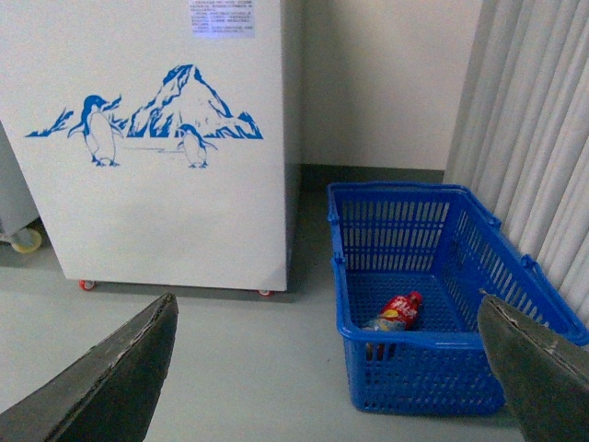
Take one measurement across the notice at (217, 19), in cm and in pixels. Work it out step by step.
Physical size: about 9.6 cm
Opposite edges: (190, 19), (254, 19)
Size in the image = 254 - 190 = 64 px
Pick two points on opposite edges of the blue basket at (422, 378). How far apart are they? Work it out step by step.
Physical size: about 32.9 cm
Opposite edges: (336, 304), (556, 290)
Size in the image = sqrt((556 - 336)^2 + (304 - 290)^2) = 220 px
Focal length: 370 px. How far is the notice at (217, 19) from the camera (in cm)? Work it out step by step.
Distance = focal length * physical size / size in the image = 370 * 9.6 / 64 = 55.5 cm
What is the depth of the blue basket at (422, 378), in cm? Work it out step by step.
Distance = focal length * physical size / size in the image = 370 * 32.9 / 220 = 55.3 cm
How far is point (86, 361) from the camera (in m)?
0.072
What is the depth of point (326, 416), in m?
0.641
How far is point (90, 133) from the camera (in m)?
0.649
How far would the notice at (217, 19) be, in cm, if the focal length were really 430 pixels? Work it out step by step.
Distance = focal length * physical size / size in the image = 430 * 9.6 / 64 = 64.5 cm
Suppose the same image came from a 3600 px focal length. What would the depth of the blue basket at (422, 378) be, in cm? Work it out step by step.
Distance = focal length * physical size / size in the image = 3600 * 32.9 / 220 = 538.4 cm
